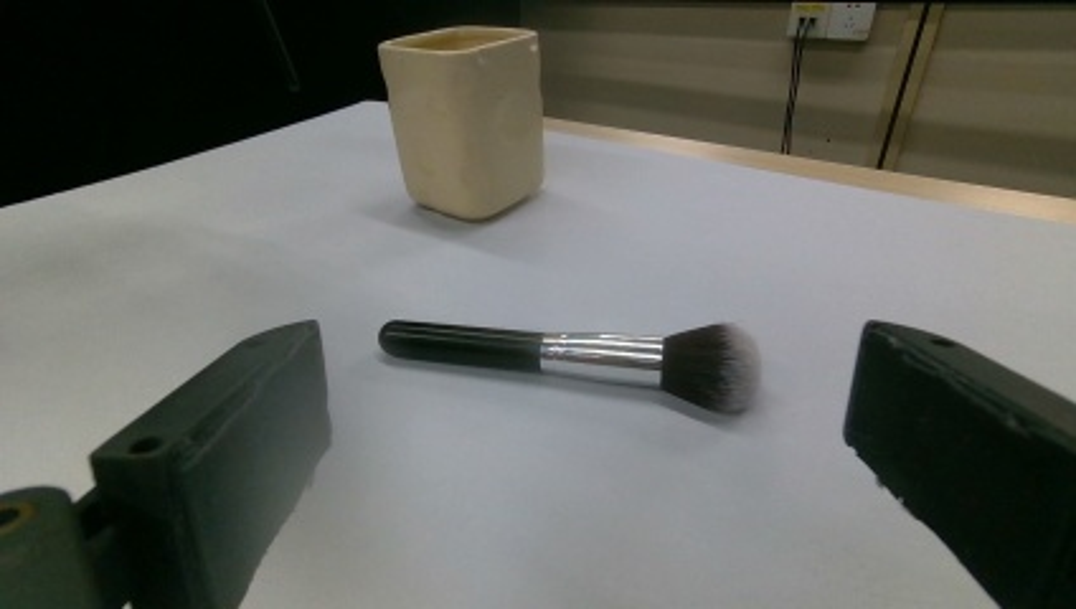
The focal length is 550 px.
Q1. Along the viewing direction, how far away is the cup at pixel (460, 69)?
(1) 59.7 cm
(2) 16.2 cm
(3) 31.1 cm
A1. 3

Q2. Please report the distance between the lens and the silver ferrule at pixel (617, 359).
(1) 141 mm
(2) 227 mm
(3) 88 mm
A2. 2

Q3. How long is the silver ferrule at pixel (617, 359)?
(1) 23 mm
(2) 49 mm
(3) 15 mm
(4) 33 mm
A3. 2

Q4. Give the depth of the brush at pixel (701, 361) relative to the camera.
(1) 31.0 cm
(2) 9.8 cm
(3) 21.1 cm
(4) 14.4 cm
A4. 3

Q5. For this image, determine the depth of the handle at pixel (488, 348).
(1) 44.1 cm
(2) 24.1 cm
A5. 2

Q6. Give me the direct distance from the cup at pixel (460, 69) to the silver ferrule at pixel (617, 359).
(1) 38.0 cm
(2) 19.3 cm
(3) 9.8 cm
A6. 2

